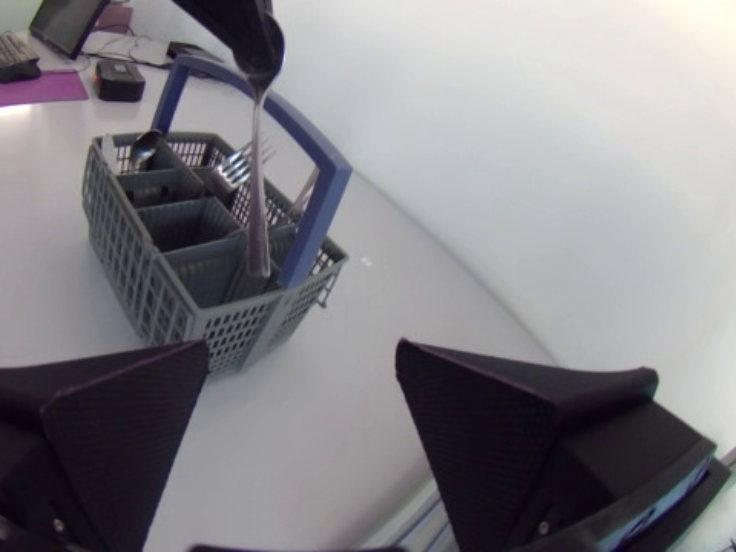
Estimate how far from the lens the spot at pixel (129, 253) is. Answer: 211 mm.
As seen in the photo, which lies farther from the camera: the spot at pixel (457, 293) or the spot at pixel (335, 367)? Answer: The spot at pixel (457, 293).
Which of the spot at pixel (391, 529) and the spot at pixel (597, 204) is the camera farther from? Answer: The spot at pixel (597, 204).
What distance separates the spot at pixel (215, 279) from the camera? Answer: 255 mm.
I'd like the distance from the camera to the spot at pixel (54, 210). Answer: 273 mm.
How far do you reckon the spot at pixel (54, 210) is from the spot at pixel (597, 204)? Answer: 860 mm.
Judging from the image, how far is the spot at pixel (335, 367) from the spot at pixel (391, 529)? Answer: 181 mm.
